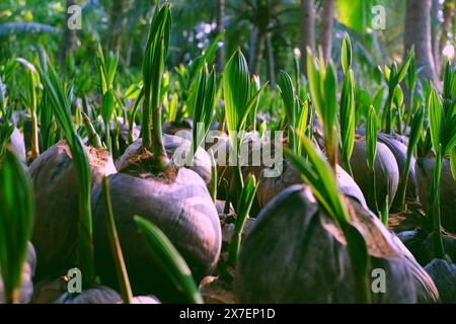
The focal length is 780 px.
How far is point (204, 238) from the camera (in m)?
1.26
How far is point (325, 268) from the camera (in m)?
1.07
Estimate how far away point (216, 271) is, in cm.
135.6
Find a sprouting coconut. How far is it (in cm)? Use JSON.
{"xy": [157, 192], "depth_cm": 126.9}
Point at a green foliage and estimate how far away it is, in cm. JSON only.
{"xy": [335, 212], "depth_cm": 106.6}
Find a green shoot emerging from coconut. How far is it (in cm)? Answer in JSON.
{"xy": [80, 167], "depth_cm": 114.1}
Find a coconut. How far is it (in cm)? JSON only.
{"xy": [321, 256], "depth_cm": 106.9}
